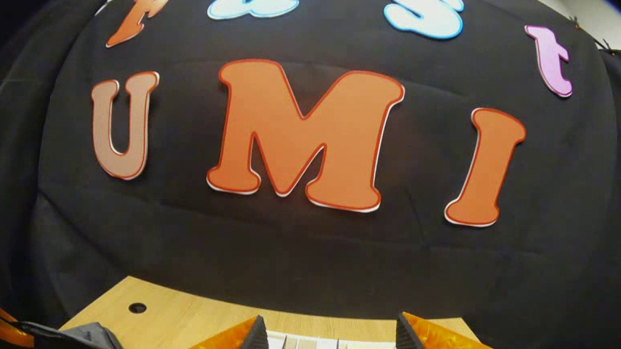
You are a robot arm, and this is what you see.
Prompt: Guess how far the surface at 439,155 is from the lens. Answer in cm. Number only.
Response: 49.2

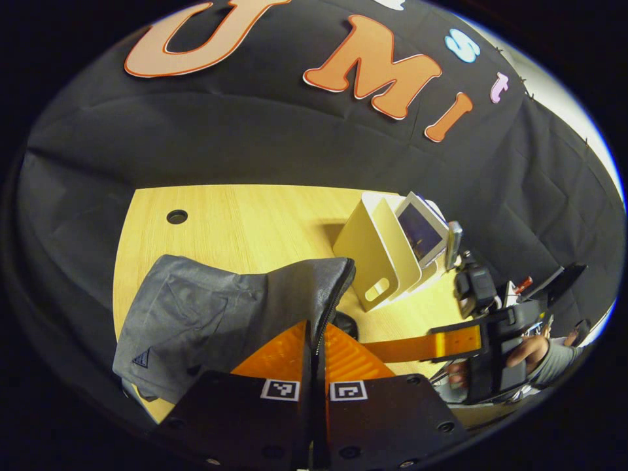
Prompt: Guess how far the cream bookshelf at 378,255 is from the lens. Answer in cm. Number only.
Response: 40.9

